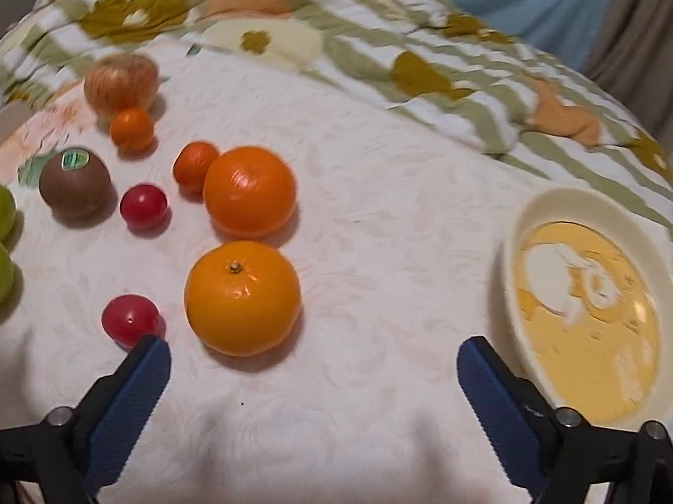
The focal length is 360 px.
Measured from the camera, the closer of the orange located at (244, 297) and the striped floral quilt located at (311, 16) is the orange.
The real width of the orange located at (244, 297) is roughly 57 mm.
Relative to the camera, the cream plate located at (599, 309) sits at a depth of 200 mm.
